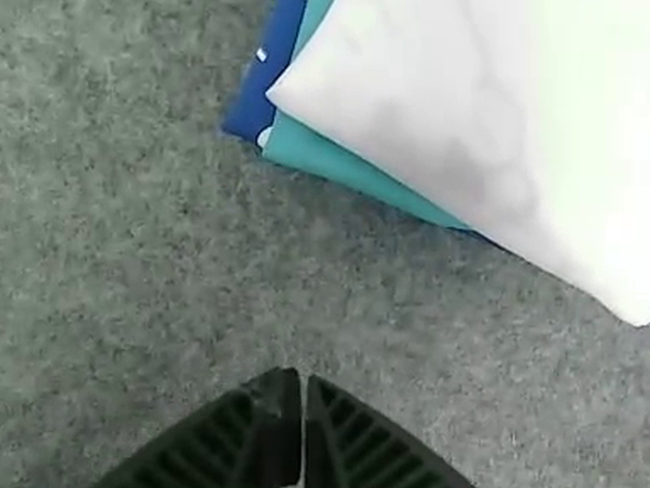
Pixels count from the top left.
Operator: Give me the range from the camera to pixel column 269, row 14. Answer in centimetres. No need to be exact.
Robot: Depth: 27 centimetres.
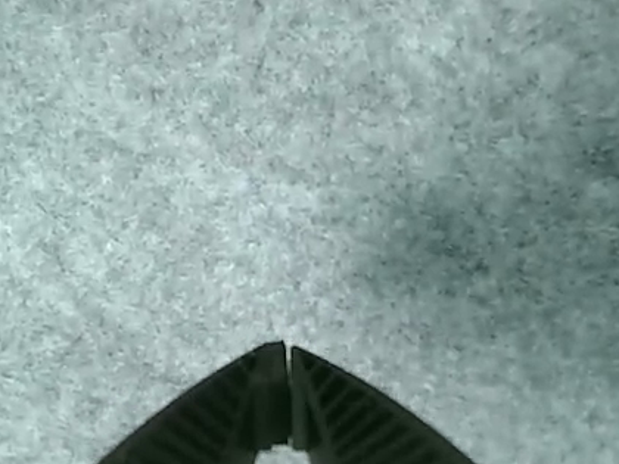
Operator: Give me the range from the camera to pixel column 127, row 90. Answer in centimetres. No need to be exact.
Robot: Depth: 16 centimetres.
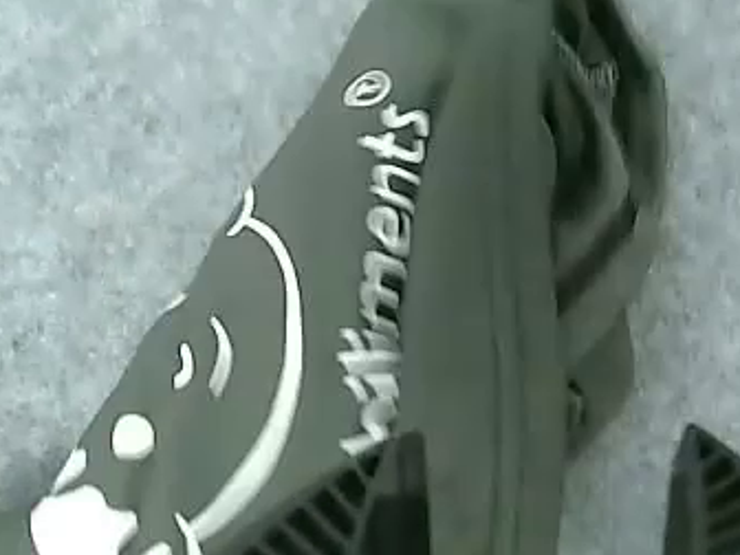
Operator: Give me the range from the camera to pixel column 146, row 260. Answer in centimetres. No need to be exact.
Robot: Depth: 32 centimetres.
